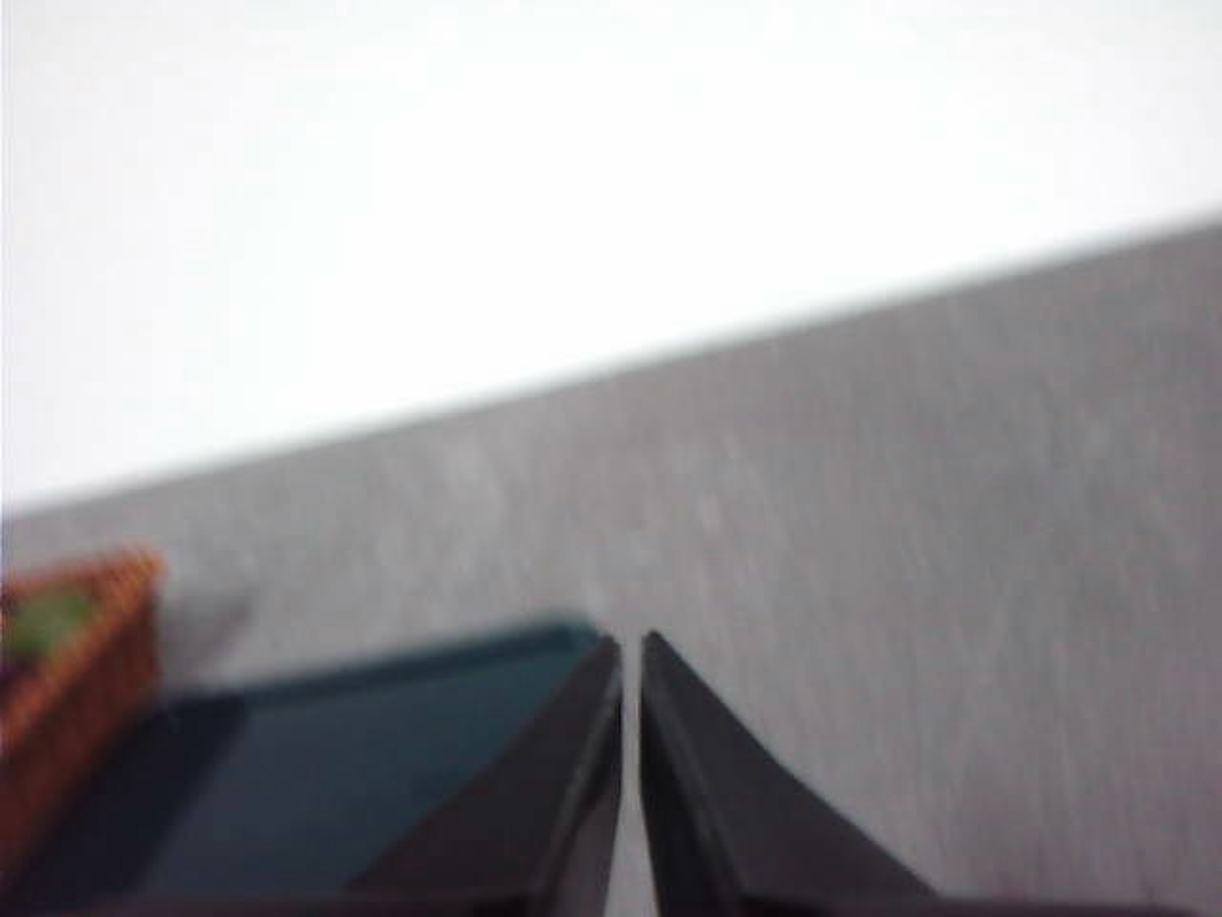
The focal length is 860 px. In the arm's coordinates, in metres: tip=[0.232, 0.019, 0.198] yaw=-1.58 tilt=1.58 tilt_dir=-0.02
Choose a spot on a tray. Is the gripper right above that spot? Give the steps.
Tray: pixel (346, 767)
Spot straight below the gripper: below the image
Offset right in the image ≈ -0.178 m
Offset up in the image ≈ 0.206 m
Image right, in the arm's axes = (cos(yaw), sin(yaw)) = (cos(-1.58), sin(-1.58)) = (-0.009, -1.000)
Image up, in the arm's axes = (-sin(yaw), cos(yaw)) = (1.000, -0.009)
Move = offset right × image right + offset up × image up = -0.178 × (-0.009, -1.000) + 0.206 × (1.000, -0.009) = (0.208, 0.176) m
New position = tip + move = (0.232, 0.019) + (0.208, 0.176) = (0.440, 0.195) m
Length of the move = √(0.208² + 0.176²) = 0.272 m
Lined up (within 0.02 m)? 0.272 ≥ 0.02, so no
